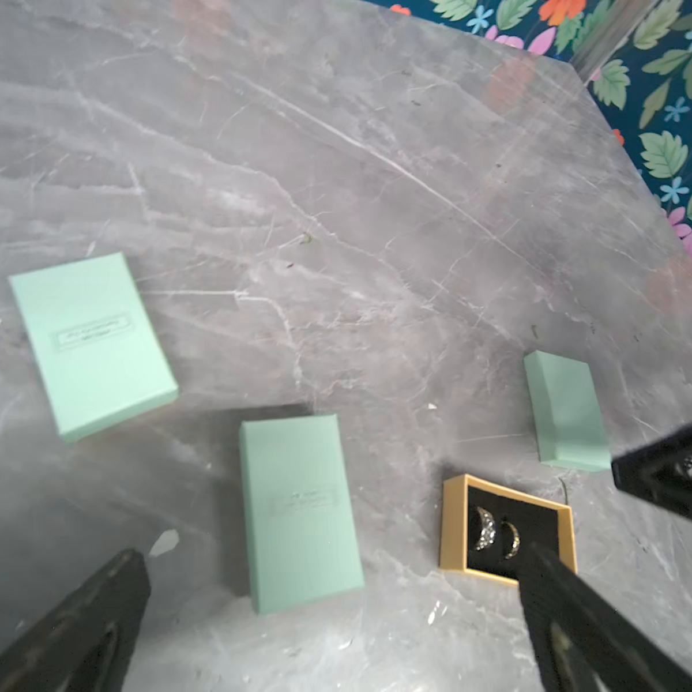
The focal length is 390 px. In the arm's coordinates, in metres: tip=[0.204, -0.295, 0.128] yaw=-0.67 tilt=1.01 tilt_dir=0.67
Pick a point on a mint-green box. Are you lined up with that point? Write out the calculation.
Mint-green box: pixel (298, 512)
Where the gripper would land if it went straight down: (269, 572)
Offset right in the image ≈ 0.011 m
Offset up in the image ≈ 0.023 m
Image right, in the arm's axes = (cos(yaw), sin(yaw)) = (cos(-0.67), sin(-0.67)) = (0.784, -0.621)
Image up, in the arm's axes = (-sin(yaw), cos(yaw)) = (0.621, 0.784)
Move = offset right × image right + offset up × image up = 0.011 × (0.784, -0.621) + 0.023 × (0.621, 0.784) = (0.023, 0.011) m
Goal = tip + move = (0.204, -0.295) + (0.023, 0.011) = (0.227, -0.284) m
Distance to move = √(0.023² + 0.011²) = 0.025 m
Lined up (within 0.02 m)? 0.025 ≥ 0.02, so no
